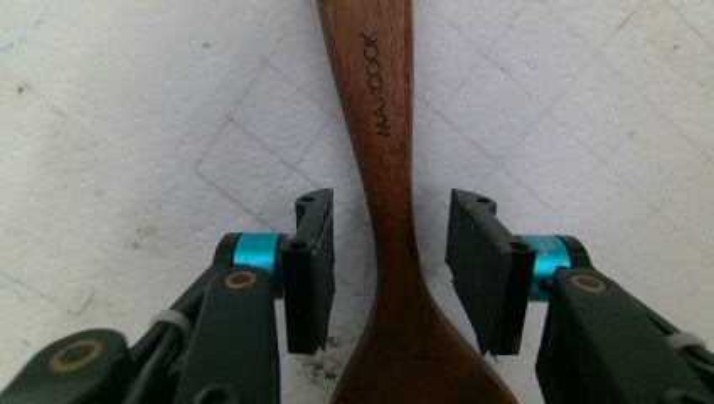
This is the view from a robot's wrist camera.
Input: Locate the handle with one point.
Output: (379, 108)
